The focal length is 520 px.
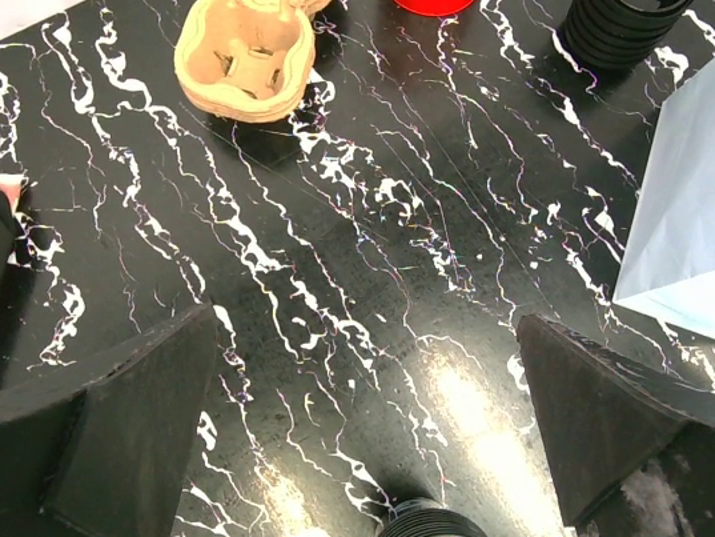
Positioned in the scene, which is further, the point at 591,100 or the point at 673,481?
the point at 591,100

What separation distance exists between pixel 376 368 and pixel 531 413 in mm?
135

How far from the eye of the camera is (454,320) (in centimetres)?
44.4

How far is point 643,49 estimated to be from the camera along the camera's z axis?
45.0cm

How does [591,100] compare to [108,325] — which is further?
[591,100]

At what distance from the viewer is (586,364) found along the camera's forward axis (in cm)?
10.4

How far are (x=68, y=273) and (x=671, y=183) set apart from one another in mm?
501

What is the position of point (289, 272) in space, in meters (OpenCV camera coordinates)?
(-0.058, 0.003, 0.451)

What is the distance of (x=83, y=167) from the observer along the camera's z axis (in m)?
0.47

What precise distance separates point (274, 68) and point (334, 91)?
0.06m

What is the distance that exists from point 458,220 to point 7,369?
0.40 m

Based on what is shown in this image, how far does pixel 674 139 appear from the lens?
0.42m

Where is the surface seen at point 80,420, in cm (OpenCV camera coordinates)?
(-4.2, 2.3, 8.1)

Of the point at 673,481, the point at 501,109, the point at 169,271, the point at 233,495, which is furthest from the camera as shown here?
the point at 501,109

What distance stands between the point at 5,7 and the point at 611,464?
1.924 feet

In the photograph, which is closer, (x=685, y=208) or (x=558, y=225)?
(x=685, y=208)

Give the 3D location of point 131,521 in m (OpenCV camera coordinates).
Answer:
(-0.042, 0.047, 0.099)

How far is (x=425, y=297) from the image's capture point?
0.45 meters

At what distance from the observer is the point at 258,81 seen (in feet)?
1.50

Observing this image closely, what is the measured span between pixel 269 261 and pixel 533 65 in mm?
315

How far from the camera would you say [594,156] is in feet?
1.56

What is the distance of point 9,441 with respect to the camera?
0.215 ft

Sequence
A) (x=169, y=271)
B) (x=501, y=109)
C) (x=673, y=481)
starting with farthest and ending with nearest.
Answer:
(x=501, y=109)
(x=169, y=271)
(x=673, y=481)
